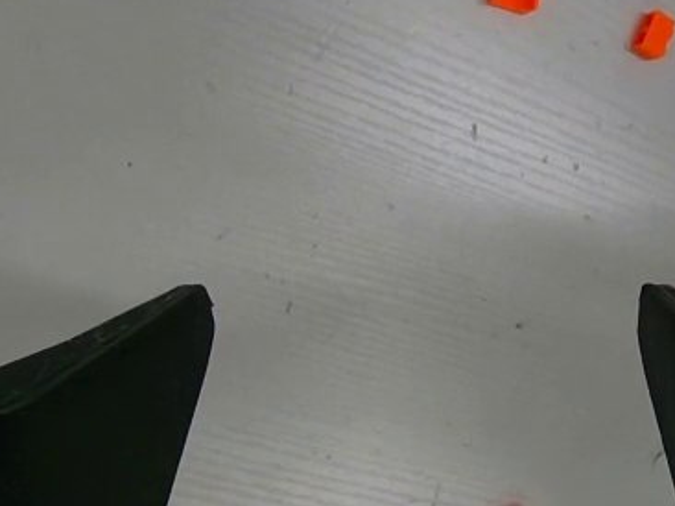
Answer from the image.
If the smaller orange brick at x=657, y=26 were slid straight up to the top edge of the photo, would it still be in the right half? yes
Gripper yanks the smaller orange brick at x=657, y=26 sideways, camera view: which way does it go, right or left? left
